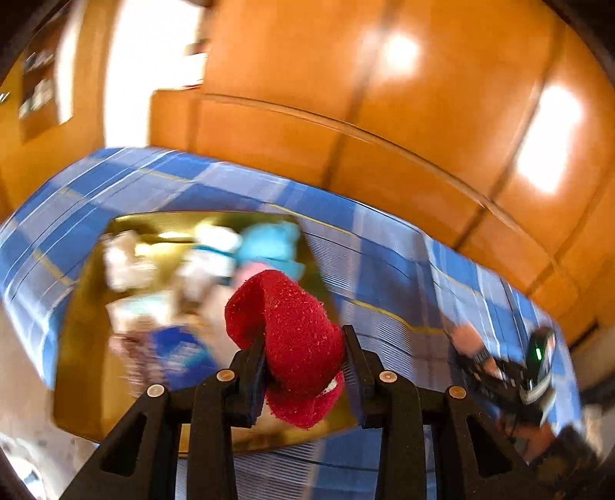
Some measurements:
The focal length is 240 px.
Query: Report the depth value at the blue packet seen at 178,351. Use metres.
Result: 0.154 metres
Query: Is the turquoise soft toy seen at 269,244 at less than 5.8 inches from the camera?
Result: No
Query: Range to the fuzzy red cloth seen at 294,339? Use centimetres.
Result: 9.5 centimetres
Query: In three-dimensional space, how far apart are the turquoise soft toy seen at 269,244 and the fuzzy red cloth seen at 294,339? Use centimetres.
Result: 17.4 centimetres
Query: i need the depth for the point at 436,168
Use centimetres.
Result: 43.0 centimetres
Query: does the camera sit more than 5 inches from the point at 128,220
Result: Yes
